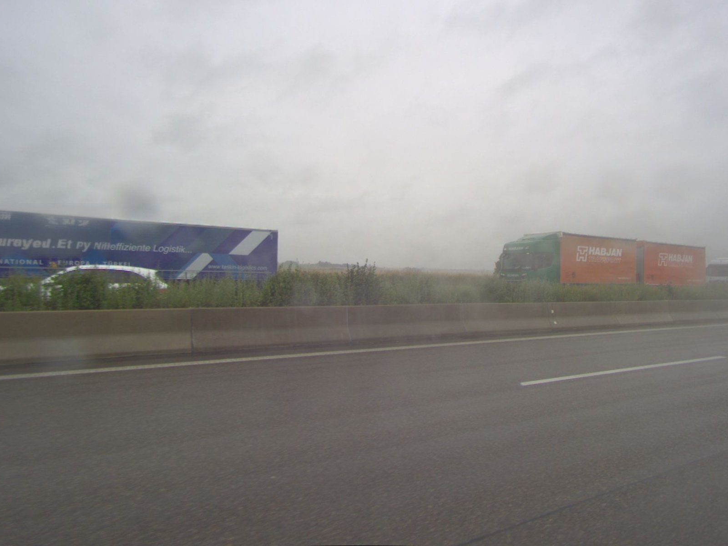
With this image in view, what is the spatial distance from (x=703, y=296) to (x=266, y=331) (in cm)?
1899

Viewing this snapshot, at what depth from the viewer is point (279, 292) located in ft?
34.5

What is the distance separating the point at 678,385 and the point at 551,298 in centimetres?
883

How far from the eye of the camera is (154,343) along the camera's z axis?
8.50 m

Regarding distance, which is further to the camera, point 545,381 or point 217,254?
point 217,254

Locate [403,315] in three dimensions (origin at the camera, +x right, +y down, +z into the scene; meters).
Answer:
(1.02, 1.05, 11.54)

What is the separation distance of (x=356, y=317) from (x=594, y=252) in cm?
2141

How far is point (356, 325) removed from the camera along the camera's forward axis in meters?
10.8

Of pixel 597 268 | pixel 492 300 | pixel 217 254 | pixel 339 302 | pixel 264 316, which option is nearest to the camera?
pixel 264 316

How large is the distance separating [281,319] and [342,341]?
1.58 meters

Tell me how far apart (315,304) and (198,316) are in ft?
8.49

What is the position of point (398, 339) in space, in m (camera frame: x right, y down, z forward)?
(0.85, 1.60, 11.12)

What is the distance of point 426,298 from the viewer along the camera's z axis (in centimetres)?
1246

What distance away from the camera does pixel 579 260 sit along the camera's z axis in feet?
85.1

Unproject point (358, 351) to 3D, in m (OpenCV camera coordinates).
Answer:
(-0.11, 1.48, 8.81)

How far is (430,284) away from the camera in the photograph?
41.9 feet

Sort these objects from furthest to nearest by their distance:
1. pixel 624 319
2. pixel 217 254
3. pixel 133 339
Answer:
pixel 217 254 → pixel 624 319 → pixel 133 339

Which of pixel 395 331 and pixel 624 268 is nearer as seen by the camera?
pixel 395 331

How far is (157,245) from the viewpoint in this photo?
22613 mm

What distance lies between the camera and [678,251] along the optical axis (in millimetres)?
31790

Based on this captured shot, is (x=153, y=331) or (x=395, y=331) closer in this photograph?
(x=153, y=331)

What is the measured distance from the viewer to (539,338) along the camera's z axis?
1118 centimetres

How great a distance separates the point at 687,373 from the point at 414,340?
5577 millimetres
